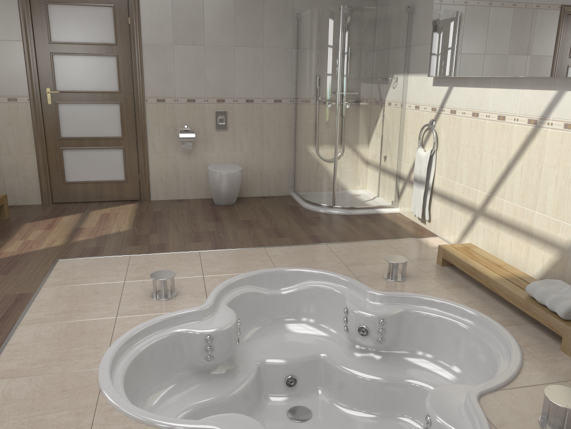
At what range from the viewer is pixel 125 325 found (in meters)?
2.62

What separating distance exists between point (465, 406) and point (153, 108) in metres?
4.09

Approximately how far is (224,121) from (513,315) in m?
3.44

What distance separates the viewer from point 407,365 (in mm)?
2974

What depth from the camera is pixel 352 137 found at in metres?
4.66

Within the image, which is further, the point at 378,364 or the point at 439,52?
the point at 439,52

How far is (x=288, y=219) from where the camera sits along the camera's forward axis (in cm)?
462

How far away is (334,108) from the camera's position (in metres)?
4.62

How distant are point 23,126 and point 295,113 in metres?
2.71

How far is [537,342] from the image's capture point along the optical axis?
2508mm

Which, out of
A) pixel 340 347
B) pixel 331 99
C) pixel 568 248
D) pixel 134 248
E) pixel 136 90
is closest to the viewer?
pixel 568 248

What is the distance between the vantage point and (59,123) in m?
4.88

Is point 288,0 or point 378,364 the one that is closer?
point 378,364

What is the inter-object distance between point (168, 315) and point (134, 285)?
1.81 ft

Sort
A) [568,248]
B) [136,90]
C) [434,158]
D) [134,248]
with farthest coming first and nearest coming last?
1. [136,90]
2. [434,158]
3. [134,248]
4. [568,248]

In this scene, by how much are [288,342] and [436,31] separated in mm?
2668

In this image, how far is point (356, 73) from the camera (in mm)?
4504

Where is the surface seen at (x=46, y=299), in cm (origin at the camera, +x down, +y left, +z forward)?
(50, 140, 290)

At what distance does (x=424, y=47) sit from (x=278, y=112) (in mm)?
1672

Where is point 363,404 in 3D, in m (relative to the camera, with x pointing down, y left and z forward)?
(1.12, -0.46, 2.92)

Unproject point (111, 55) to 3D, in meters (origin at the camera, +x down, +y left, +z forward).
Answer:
(-1.55, 1.69, 4.82)

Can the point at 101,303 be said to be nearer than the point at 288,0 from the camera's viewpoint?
Yes

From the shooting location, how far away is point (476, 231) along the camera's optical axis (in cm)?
367
